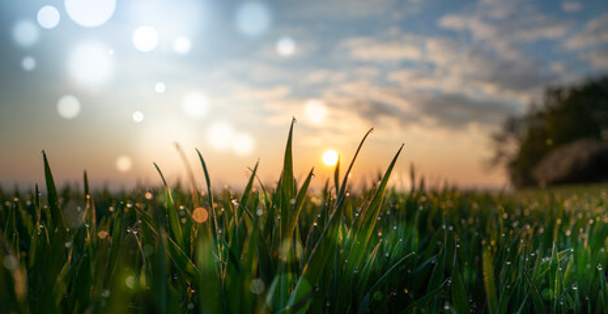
### What's the z-distance of the green grass blade at (52,196) from the camera?
419 millimetres.

